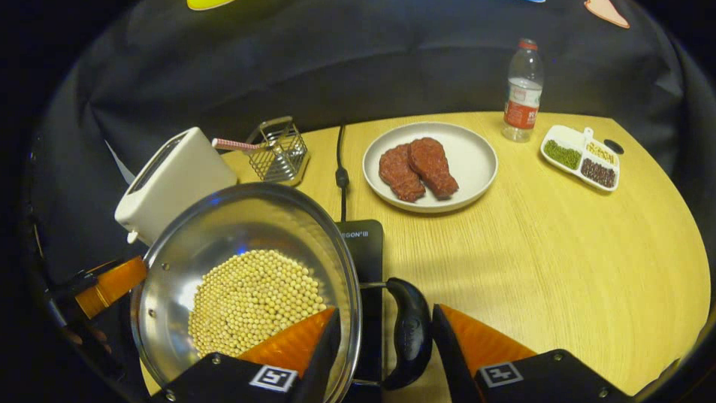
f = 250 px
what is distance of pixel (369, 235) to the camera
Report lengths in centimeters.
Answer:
about 24.8 centimeters
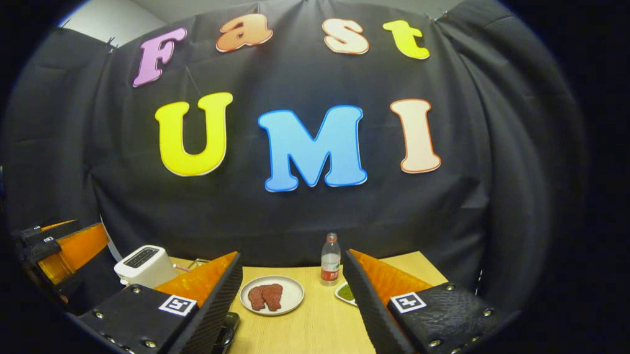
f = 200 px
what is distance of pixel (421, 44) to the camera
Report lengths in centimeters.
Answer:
about 60.1 centimeters
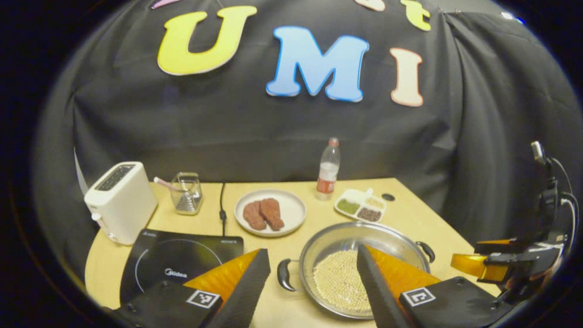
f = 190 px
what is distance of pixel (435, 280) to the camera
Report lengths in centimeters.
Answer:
about 6.0 centimeters
